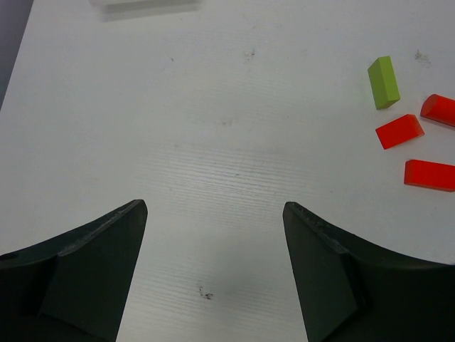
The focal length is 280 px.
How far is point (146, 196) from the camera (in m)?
0.30
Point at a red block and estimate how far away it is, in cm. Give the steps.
Position in the image: (405, 128)
Opposite edges: (394, 120), (404, 142)
Apparent size = √((404 − 394)² + (142 − 120)²) = 24 px
Physical size ≈ 2.5 cm
Depth = focal length × physical size ÷ apparent size = 280 × 2.5 ÷ 24 = 29.2 cm
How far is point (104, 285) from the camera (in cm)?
10.1
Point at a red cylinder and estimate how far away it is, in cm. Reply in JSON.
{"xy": [438, 108], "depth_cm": 28.4}
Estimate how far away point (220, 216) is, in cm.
29.8
